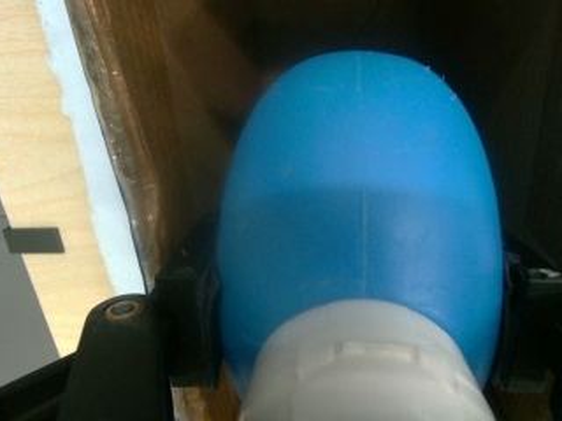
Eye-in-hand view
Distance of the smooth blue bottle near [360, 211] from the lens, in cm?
~6.9 cm

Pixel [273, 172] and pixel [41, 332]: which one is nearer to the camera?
Pixel [273, 172]

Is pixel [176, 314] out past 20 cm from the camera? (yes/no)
No

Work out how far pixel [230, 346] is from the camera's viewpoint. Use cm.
~7.8 cm

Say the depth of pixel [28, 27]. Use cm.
~23.3 cm

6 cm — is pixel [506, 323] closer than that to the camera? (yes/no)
No

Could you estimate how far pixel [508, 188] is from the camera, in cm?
~10.3 cm

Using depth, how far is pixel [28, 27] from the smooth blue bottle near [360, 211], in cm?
~25.7 cm

